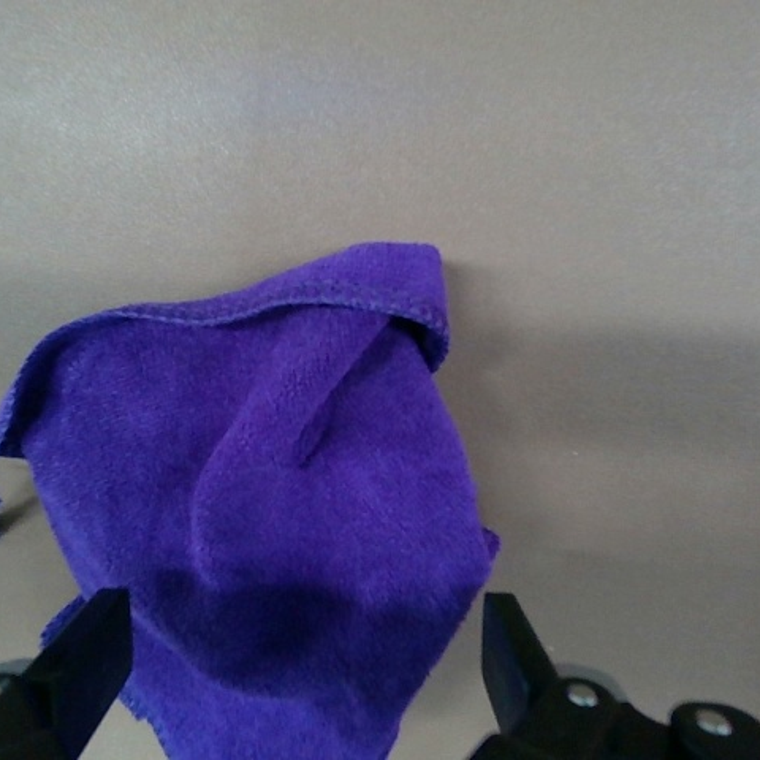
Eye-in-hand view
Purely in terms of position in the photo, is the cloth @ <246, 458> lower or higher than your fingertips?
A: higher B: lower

A: higher

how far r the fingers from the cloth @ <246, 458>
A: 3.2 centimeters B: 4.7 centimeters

B: 4.7 centimeters

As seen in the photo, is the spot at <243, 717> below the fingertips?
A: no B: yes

B: yes

